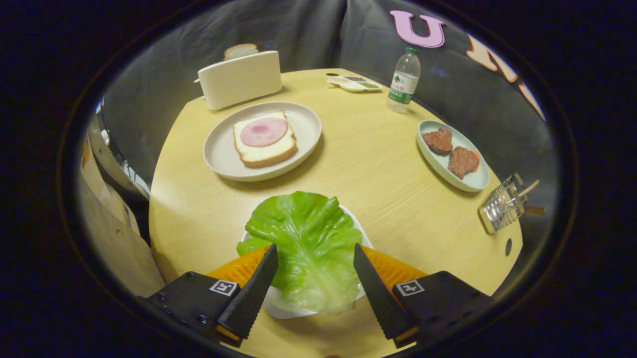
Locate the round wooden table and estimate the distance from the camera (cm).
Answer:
(368, 164), 25.9 cm

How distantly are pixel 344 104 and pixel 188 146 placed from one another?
403mm

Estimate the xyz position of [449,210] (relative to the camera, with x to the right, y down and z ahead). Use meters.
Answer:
(0.208, 0.048, 0.206)

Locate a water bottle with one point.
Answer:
(404, 80)

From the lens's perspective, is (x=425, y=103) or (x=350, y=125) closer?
(x=350, y=125)

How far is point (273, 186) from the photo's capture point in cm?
22.6

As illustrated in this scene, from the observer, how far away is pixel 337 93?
409mm

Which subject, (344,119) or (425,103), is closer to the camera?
(344,119)

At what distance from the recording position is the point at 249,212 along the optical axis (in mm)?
198

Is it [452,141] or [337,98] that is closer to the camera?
[452,141]

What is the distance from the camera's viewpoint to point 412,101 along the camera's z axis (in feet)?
1.421

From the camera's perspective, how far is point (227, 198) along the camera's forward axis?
0.208 metres

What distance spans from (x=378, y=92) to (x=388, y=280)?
22.70 inches

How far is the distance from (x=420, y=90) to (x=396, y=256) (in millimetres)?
676

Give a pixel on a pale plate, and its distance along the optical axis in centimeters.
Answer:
[219,154], 23.6 centimeters

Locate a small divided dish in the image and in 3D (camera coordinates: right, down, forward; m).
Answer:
(354, 83), at (0.106, -0.386, 0.433)

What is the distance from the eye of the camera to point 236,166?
0.229 m

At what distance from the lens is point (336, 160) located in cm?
26.1

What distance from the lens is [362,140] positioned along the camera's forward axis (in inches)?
11.47

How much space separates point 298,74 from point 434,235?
0.767 meters

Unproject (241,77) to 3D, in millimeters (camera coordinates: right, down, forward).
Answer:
(-204, -311, 280)

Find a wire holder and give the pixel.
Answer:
[502,206]

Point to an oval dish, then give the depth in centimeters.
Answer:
[438, 166], 22.8 centimeters
